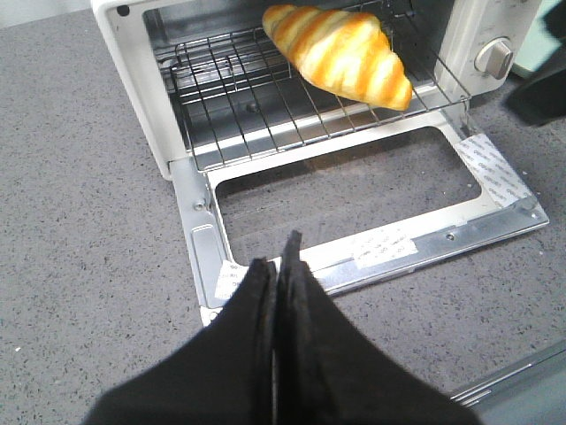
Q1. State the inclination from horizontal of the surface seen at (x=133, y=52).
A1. 88 deg

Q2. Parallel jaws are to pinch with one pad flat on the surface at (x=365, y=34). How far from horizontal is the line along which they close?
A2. 56 deg

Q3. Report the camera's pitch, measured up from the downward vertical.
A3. 34 deg

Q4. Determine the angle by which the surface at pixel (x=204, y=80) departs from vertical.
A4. 81 deg

